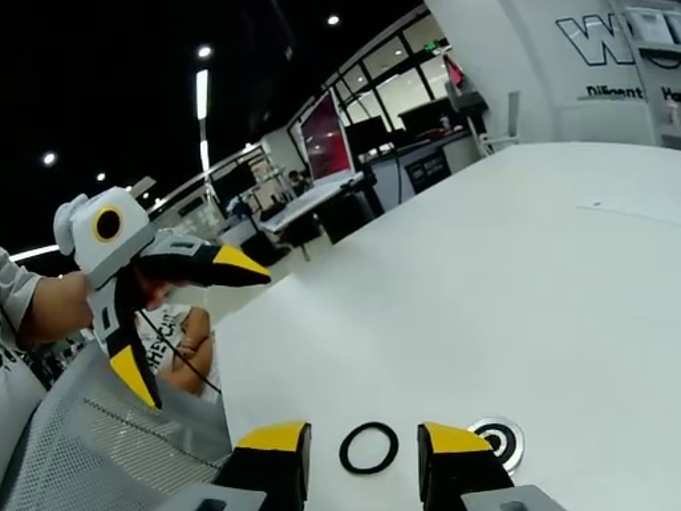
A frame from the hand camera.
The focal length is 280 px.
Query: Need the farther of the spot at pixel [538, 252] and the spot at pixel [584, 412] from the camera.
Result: spot at pixel [538, 252]
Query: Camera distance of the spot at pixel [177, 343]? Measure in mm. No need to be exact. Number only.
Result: 733
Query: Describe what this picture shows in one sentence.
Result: A gripper with yellow-tipped jaws is open around a black ring on a white table, with a round black-and-white object nearby, another yellow-tipped gripper at the left, and an office with desks and screens in the background.
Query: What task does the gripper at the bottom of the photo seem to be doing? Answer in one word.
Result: Grasping
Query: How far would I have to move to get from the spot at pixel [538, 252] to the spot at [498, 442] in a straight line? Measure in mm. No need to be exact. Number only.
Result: 254
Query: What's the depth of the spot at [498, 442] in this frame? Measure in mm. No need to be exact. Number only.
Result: 116
